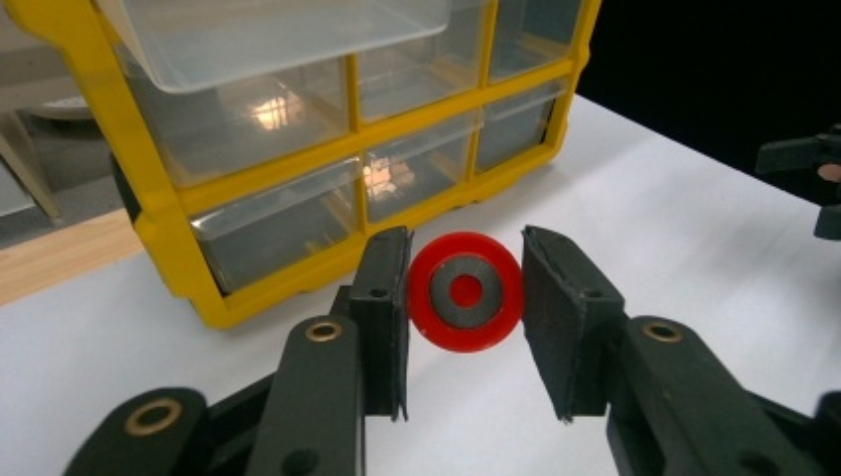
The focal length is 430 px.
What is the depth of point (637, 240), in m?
0.41
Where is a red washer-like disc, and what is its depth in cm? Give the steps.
Pixel: (465, 242)
Edges: (465, 233), (465, 352)
Apparent size = 352 - 233 = 119 px
True size ≈ 2.5 cm
Depth = focal length * true size / apparent size = 430 * 2.5 / 119 = 9.0 cm
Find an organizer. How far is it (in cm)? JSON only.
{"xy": [314, 121], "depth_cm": 27.2}
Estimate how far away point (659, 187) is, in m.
0.47
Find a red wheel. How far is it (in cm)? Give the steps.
Pixel: (465, 278)
Edges: (465, 233), (465, 352)
Apparent size = 352 - 233 = 119 px
True size ≈ 2.5 cm
Depth = focal length * true size / apparent size = 430 * 2.5 / 119 = 9.0 cm
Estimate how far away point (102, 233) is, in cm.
40.8
